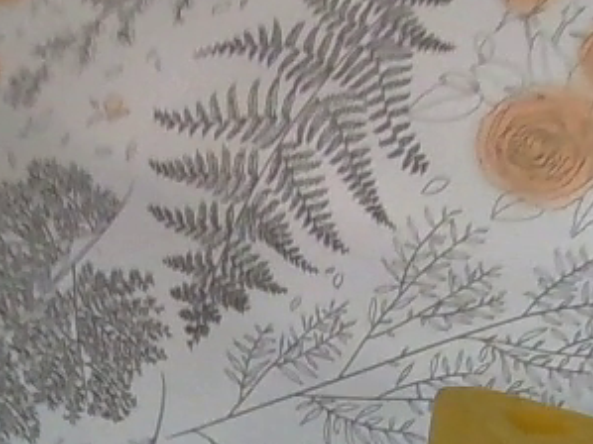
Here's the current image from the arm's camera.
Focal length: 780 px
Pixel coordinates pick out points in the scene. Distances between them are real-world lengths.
<question>How far is it from point column 201, row 28 over to point column 96, row 224?</question>
<answer>My estimate is 8.9 cm.</answer>
<question>Quick one: depth of point column 96, row 224?</question>
<answer>About 29.8 cm.</answer>
<question>Compute the depth of point column 20, row 149 in camera coordinates.</question>
<answer>Point column 20, row 149 sits about 31.1 cm away.</answer>
<question>What's the distance from my viewpoint to point column 153, row 60?</question>
<answer>Approximately 30.5 cm.</answer>
<question>Estimate how far from the lens point column 201, row 28 is.</question>
<answer>It's roughly 30.3 cm from the lens.</answer>
